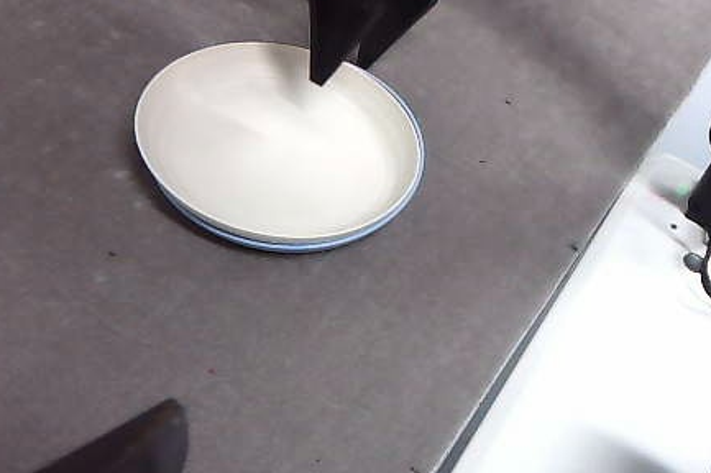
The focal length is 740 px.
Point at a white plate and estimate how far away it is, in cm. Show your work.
Position in the image: (276, 161)
Opposite edges: (138, 146), (422, 146)
Apparent size = 422 - 138 = 284 px
Actual size: about 20.3 cm
Depth = focal length * actual size / apparent size = 740 * 20.3 / 284 = 52.9 cm
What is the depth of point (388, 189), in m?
0.561
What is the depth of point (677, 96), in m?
0.727
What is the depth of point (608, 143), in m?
0.667
